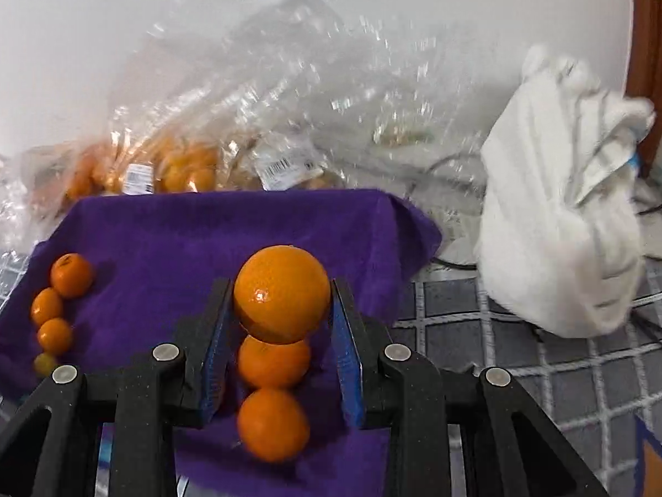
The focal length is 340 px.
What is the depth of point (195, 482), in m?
0.141
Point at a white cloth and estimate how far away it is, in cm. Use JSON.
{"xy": [561, 243], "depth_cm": 13.5}
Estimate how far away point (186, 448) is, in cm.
15.9
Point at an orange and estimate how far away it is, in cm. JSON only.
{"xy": [282, 287], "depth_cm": 10.2}
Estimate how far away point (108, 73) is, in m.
0.405
